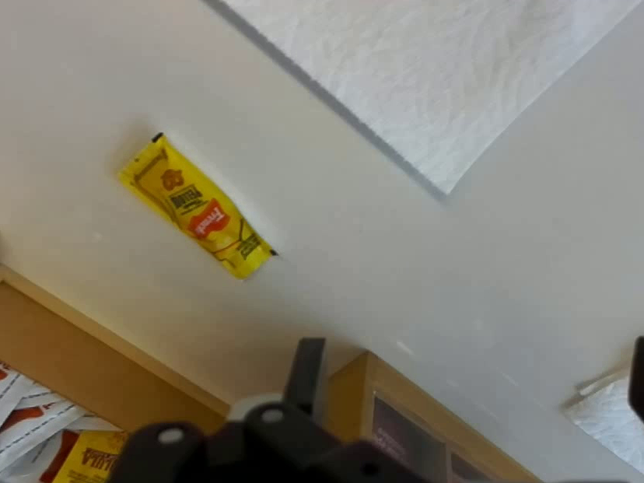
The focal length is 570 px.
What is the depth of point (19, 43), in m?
0.24
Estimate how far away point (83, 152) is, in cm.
26.7
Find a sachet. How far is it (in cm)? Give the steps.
Location: (197, 206)
Edge pixels: (138, 153), (256, 269)
Apparent size = √((256 - 138)² + (269 - 153)²) = 165 px
Real size ≈ 7.8 cm
Depth = focal length · real size / apparent size = 570 · 7.8 / 165 = 26.9 cm
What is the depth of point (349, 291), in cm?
30.6
